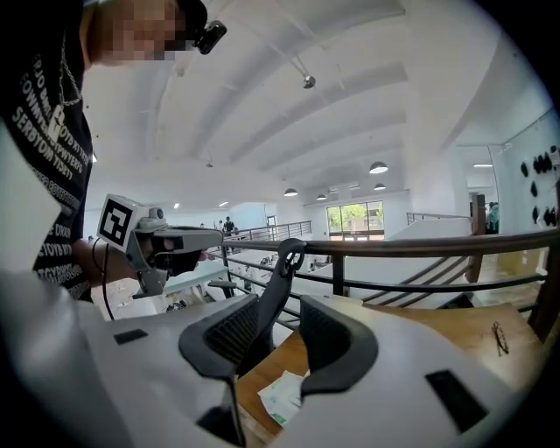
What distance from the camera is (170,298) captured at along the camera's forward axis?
5.843 feet

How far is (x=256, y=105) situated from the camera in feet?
7.120

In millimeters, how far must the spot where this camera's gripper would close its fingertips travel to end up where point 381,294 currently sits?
2171

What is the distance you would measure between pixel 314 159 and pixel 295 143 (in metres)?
1.203

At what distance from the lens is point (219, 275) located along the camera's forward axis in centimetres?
119.4

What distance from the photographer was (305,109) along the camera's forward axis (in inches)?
93.81

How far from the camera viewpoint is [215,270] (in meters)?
1.212

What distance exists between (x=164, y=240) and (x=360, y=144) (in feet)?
16.791

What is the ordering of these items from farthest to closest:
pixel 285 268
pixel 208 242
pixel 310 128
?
pixel 310 128
pixel 285 268
pixel 208 242

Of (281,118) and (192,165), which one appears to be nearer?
(281,118)

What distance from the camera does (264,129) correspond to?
2999 millimetres

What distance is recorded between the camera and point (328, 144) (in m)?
3.613

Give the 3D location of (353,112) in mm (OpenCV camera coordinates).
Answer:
(1751, -2753, 2337)

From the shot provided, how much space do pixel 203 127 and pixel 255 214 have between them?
4.059 meters

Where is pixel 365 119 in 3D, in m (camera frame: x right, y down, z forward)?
(2.191, -2.770, 2.484)

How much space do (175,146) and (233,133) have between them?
61.65 inches

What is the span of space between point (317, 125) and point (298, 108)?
0.780m

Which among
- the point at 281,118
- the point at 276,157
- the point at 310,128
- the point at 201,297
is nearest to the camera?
the point at 201,297

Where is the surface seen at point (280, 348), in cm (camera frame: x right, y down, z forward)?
(0.1, 41.1, 35.3)

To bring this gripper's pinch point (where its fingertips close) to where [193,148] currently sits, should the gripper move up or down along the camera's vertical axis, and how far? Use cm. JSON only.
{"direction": "up", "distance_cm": 222.9}

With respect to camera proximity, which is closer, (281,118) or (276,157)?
(281,118)

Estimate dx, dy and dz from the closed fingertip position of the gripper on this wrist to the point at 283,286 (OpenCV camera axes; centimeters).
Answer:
(1.9, 19.1, 40.7)

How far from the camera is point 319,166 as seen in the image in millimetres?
4846

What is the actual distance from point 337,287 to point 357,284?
110 mm

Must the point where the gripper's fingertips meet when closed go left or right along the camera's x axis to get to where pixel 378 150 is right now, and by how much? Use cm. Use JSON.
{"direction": "right", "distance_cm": 343.0}

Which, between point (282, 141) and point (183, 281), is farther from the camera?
point (282, 141)

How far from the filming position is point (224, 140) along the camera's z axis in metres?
3.133
